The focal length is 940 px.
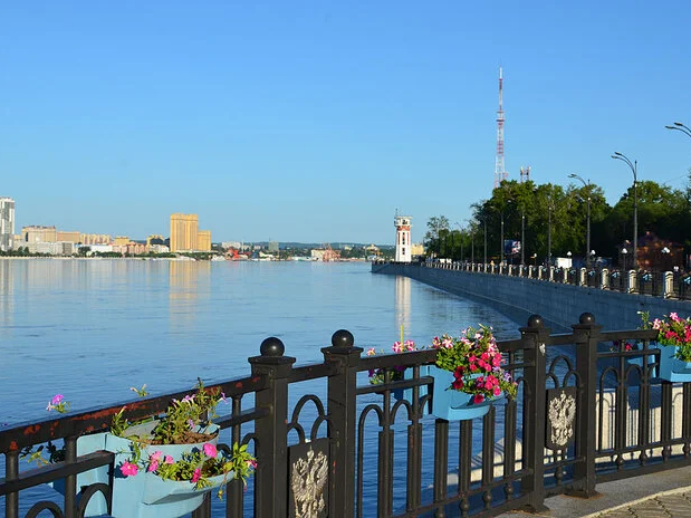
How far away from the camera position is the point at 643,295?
3748 centimetres

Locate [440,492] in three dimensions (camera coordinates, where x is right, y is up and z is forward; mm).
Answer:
(584, -1440, 5804)

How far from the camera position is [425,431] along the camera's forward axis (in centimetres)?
2197

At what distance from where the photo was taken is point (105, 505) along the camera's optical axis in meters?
3.72

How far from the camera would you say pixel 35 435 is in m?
3.24

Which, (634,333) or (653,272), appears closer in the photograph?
(634,333)

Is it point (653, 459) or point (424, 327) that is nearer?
point (653, 459)

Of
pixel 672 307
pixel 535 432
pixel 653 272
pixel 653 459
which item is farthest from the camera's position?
pixel 653 272

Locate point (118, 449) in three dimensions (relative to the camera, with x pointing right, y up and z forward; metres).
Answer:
(-0.87, -0.73, 3.62)

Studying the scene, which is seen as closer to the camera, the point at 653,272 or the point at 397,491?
the point at 397,491

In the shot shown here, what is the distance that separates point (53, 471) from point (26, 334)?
156 feet

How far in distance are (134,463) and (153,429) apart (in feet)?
0.86

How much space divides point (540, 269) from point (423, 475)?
52.9 meters

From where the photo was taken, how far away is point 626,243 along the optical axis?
71587 millimetres

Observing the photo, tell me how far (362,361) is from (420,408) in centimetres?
78

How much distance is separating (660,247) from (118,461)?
72883mm

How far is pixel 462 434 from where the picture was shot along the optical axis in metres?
6.03

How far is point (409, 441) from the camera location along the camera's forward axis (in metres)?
5.71

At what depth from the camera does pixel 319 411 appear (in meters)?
4.76

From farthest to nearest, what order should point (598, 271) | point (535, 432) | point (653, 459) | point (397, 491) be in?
point (598, 271)
point (397, 491)
point (653, 459)
point (535, 432)

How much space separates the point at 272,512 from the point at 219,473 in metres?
0.91

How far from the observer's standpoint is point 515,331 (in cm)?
5361

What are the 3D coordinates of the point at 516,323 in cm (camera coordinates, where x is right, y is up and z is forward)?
(1119, -421, 6173)
